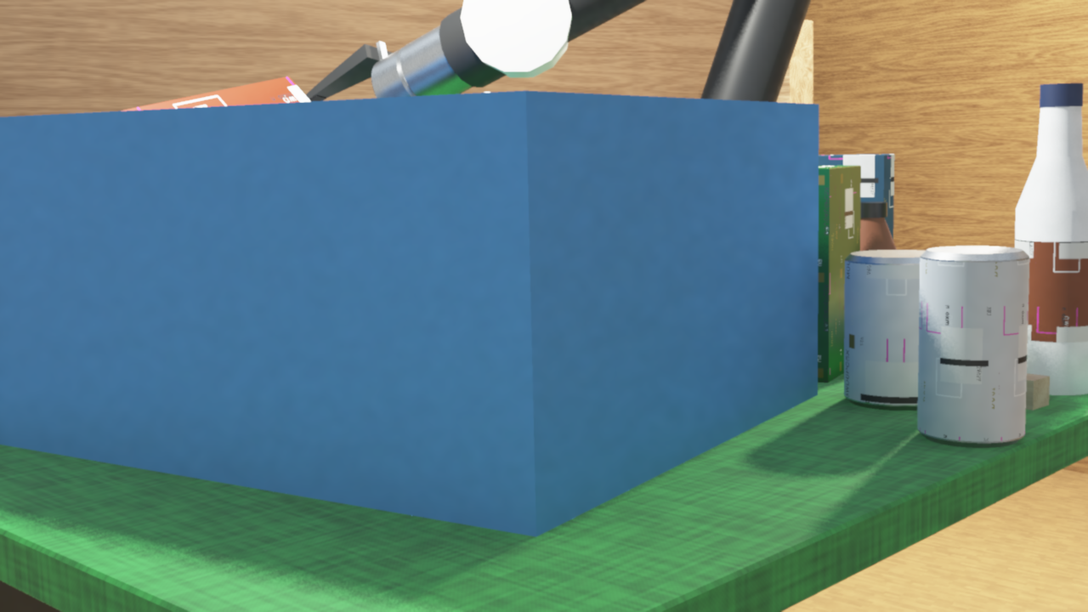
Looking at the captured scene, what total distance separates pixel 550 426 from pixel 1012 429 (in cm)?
32.8

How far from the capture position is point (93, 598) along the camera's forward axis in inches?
23.47

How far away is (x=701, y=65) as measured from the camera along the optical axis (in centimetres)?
474.5

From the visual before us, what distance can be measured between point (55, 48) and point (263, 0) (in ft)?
2.02

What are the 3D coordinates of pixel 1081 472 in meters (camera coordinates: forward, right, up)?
(4.244, 1.806, -0.558)

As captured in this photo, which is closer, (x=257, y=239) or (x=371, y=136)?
(x=371, y=136)

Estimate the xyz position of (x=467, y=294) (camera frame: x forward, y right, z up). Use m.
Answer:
(0.636, -0.038, 0.006)

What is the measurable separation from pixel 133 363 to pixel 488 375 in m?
0.27

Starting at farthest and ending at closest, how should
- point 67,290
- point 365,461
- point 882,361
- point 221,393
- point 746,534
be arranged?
point 882,361 → point 67,290 → point 221,393 → point 365,461 → point 746,534

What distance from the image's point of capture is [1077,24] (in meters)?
4.11

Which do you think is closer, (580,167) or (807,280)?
(580,167)

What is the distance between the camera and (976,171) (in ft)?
14.62

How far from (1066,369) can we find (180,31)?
3051 mm

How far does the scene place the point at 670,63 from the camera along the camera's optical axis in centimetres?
464.8

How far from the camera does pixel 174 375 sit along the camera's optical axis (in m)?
0.76

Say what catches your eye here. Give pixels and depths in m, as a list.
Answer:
- can [881, 329]: 0.898 m

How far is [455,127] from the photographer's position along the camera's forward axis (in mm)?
628

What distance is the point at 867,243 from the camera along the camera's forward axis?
1.11 meters
